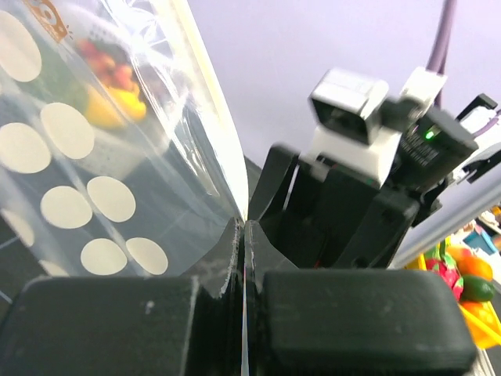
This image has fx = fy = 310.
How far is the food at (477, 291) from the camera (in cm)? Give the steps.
Real size ≈ 6.2 cm
Opposite edges: (477, 302), (479, 276)
Size in the image = √((479 − 477)² + (302 − 276)²) = 26 px
Depth = focal length × real size / size in the image = 310 × 6.2 / 26 = 73.9 cm
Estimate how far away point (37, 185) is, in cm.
13.9
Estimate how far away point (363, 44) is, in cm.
63.2
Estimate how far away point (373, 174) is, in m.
0.201
